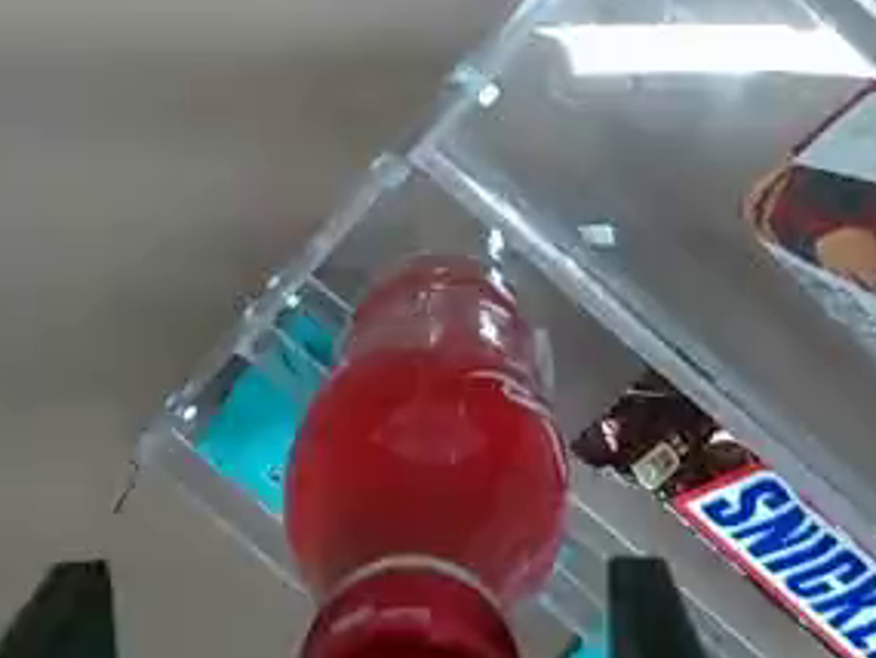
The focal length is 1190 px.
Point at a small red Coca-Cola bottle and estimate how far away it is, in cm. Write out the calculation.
Pixel: (425, 468)
Opposite edges: (293, 548), (557, 548)
Size in pixels = 557 - 293 = 264 px
Actual size ≈ 4.5 cm
Distance = focal length · actual size / size in pixels = 1190 · 4.5 / 264 = 20.3 cm
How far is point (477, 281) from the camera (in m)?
0.293
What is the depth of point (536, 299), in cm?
35.5
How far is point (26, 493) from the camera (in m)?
0.408
